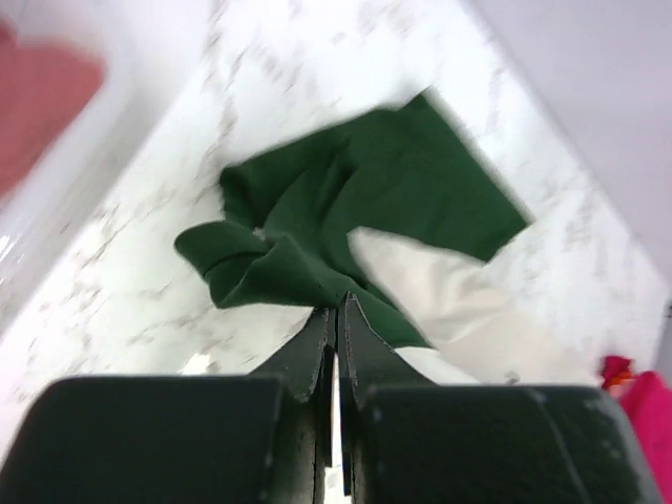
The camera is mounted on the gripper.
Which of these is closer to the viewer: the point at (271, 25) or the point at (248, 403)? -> point at (248, 403)
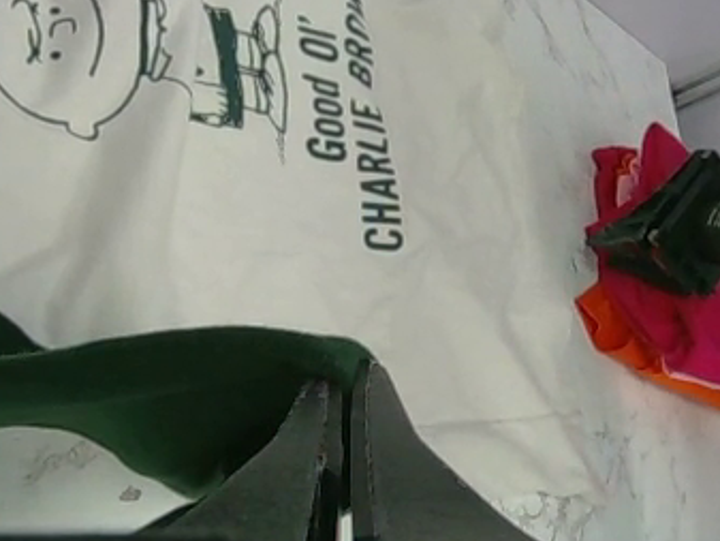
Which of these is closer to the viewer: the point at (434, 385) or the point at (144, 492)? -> point at (144, 492)
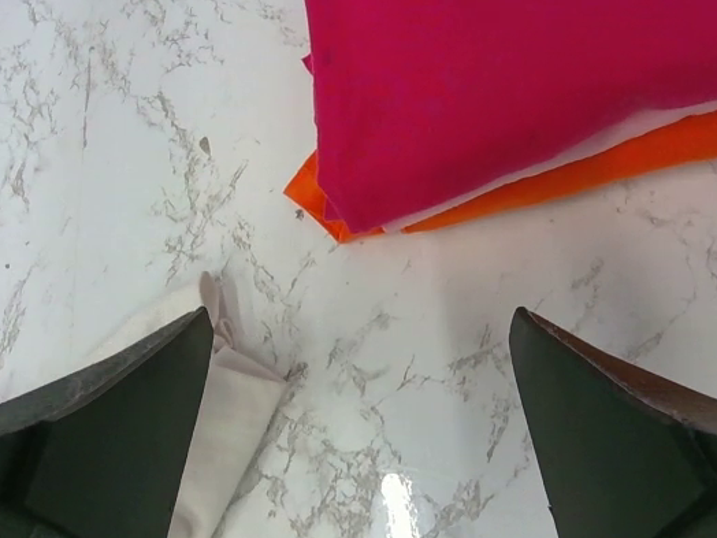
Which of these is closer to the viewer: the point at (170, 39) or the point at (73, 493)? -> point at (73, 493)
